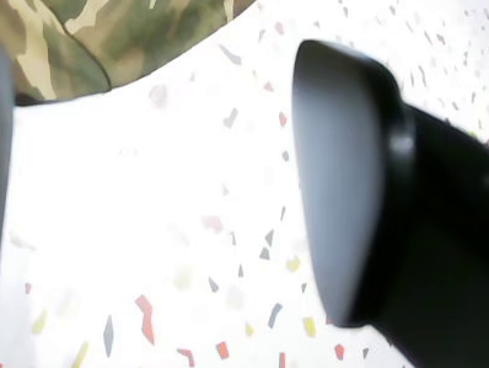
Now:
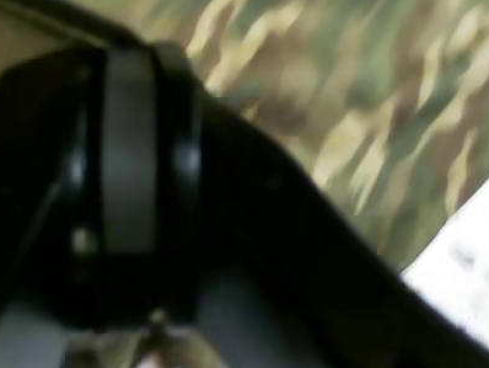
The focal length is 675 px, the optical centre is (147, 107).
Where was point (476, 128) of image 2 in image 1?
out of view
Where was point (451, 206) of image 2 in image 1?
[229, 12]
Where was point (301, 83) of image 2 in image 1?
out of view
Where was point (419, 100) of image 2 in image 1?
out of view
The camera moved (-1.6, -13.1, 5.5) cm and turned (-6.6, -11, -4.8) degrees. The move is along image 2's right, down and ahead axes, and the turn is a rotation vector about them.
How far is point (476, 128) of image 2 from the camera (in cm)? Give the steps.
Match in image 1: out of view, so can't triangulate
Estimated depth ≈ 31.3 cm
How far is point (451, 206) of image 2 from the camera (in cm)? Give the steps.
Match in image 1: (229, 12)
Lens distortion: small
With the camera's turn undone = (229, 12) rotated by (6.6, 11, 4.8) degrees = (381, -62)
Disparity in y = -62 − 206 = -268 px
Pixels from centre = -62 − 107 = -169 px
Depth = (focal length × move down − pixels from centre × move ahead) ÷ disparity = (675 × (-13.1) − (-169) × 5.5) ÷ (-268) = (-8842.5 − (-929.5)) ÷ (-268) = -7913 ÷ (-268) = 29.5 cm
